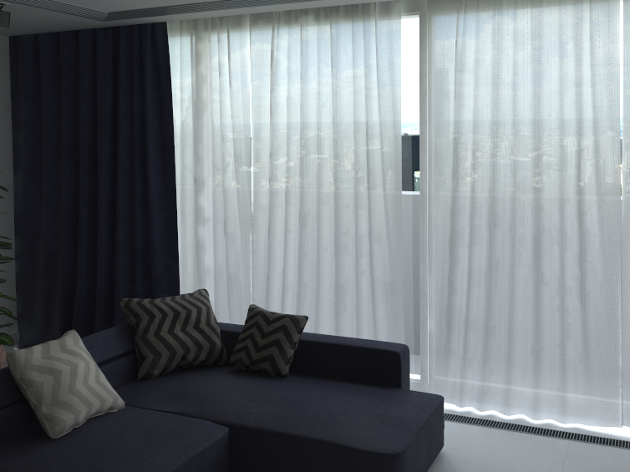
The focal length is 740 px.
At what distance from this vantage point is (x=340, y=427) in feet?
11.9

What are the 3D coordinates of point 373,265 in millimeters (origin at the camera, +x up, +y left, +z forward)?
(-187, -383, 4864)

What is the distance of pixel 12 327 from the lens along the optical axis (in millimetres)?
6150

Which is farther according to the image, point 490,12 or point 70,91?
point 70,91

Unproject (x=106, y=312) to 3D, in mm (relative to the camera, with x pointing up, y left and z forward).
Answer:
(-592, 1619, 5775)

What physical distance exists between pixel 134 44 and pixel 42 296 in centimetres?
220

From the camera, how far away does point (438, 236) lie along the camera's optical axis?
4.66 meters

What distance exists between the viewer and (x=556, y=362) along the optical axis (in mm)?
4473

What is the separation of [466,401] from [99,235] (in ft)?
9.65

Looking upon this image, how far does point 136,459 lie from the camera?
327 cm

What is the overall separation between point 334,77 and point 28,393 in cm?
265

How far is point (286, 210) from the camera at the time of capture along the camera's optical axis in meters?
5.10

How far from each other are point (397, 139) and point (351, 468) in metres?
2.11

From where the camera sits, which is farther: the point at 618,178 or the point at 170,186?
the point at 170,186

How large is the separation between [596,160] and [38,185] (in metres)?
4.23

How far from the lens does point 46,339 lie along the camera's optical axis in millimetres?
6115

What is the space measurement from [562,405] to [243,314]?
2.20m

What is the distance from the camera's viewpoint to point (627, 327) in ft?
14.0

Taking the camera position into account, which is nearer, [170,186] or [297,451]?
[297,451]

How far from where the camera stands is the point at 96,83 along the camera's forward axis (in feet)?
18.5

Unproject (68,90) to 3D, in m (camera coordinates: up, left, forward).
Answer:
(1.14, 1.94, 5.67)

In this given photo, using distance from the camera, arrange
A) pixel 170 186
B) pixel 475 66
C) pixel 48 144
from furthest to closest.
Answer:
pixel 48 144 → pixel 170 186 → pixel 475 66

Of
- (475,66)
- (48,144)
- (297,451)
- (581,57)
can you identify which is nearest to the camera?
(297,451)
